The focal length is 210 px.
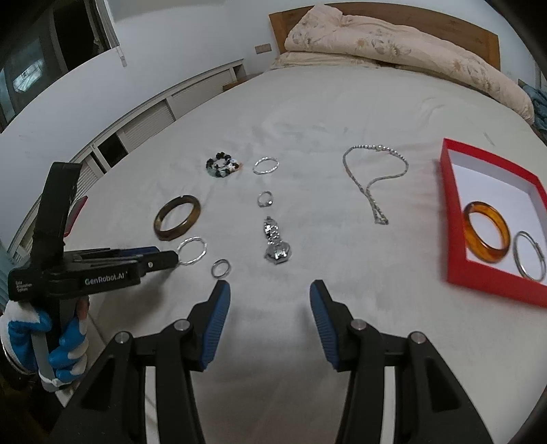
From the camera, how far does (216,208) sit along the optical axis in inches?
10.15

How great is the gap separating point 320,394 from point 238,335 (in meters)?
0.078

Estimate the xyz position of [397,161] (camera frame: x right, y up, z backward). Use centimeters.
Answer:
(17.1, 9.3, -23.7)

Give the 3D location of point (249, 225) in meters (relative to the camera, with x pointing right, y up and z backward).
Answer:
(-0.023, 0.005, -0.225)

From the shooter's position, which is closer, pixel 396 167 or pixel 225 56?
pixel 396 167

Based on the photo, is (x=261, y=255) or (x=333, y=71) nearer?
(x=261, y=255)

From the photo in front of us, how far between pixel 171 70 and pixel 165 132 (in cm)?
94.2

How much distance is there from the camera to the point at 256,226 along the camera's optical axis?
22.0cm

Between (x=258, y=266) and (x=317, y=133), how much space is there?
26.0 cm

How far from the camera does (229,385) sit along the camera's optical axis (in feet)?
0.403

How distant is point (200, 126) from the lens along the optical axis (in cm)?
54.5

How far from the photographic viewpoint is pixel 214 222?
0.795 feet

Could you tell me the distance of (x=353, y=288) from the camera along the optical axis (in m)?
0.152

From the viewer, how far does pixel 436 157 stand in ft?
0.736

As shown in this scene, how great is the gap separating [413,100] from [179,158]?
62.2 cm

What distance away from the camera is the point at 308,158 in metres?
0.280
